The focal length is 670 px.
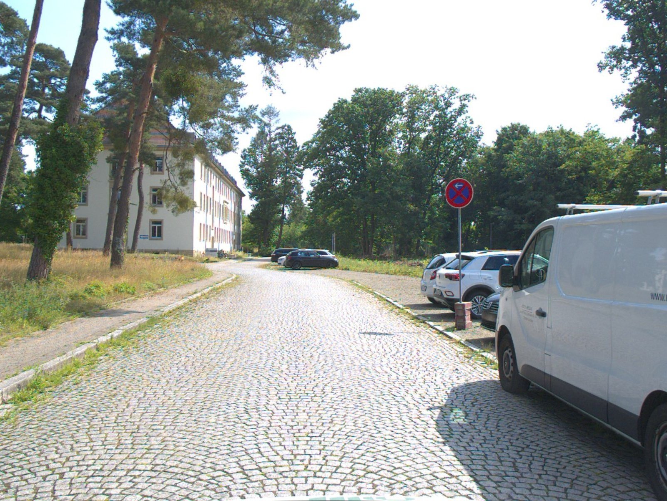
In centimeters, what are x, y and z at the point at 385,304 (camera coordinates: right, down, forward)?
(155, 153, 2001)

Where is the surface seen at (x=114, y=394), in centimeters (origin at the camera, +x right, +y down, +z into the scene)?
(-234, 147, 721)

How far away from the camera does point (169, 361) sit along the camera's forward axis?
923 cm

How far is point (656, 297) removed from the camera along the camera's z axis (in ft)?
15.1

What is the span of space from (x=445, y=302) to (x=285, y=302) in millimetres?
4862

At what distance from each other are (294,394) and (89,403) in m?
2.11

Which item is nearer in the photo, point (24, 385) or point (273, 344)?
point (24, 385)

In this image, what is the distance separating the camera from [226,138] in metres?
47.8

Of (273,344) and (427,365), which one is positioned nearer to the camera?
(427,365)

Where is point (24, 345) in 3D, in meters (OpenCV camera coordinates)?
(-4.65, 1.36, 10.09)

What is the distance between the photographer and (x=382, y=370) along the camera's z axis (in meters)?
8.81

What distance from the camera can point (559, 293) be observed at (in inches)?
248

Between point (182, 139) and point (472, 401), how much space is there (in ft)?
144

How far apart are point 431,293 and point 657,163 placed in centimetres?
4653

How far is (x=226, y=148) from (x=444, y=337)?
35.5m

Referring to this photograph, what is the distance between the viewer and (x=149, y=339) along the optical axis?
11633 mm

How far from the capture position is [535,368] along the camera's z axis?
6925 mm

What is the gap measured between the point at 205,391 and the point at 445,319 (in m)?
9.66

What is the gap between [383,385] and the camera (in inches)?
308

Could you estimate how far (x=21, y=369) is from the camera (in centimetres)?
839

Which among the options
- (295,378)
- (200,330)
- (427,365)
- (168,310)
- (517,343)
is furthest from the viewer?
(168,310)

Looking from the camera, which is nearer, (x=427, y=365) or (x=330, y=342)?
(x=427, y=365)

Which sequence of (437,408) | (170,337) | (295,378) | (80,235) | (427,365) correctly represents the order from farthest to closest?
1. (80,235)
2. (170,337)
3. (427,365)
4. (295,378)
5. (437,408)
